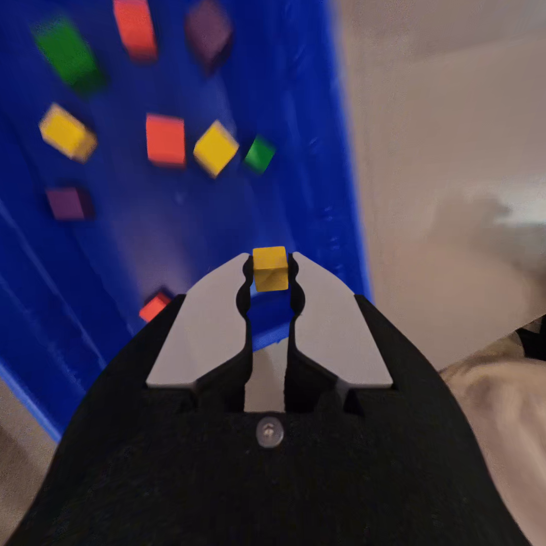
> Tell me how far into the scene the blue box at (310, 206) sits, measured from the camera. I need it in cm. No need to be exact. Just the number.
19
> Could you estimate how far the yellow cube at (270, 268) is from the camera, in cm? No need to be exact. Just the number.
13
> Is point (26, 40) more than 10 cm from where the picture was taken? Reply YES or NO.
YES
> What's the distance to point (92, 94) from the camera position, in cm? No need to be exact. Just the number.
17
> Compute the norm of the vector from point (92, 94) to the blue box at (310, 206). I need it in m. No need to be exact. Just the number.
0.18
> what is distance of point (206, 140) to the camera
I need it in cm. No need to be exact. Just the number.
18
